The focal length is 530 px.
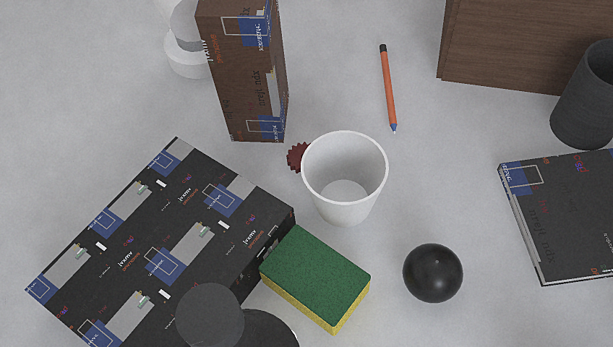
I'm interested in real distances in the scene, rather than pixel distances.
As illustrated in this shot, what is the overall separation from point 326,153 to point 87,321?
0.291 m

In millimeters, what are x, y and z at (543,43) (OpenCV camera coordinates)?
(273, -150, 614)

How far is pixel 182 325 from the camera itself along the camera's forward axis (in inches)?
9.62

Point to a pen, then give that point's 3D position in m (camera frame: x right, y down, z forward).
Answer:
(388,87), at (0.106, -0.111, 0.688)

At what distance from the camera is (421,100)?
0.686 metres

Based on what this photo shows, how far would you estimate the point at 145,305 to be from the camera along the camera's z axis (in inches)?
19.68

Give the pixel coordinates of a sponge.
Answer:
(315, 279)

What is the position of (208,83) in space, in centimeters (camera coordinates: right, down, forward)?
(-13.2, -12.2, 72.0)

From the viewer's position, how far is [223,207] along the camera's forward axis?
550 mm

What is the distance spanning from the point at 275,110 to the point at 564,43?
0.338 m

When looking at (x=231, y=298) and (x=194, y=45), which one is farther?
(x=194, y=45)

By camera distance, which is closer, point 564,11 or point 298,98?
point 564,11

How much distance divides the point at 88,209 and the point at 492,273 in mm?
462

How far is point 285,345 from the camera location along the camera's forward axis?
1.084 feet

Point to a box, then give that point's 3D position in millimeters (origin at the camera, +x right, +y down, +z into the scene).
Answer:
(162, 250), at (-143, 76, 529)

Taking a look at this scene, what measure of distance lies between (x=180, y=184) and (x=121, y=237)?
8.0cm

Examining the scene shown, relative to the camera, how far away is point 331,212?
556mm

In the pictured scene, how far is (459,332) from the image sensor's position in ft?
1.743

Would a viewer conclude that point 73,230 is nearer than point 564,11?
No

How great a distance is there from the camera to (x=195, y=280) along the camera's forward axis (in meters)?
0.511
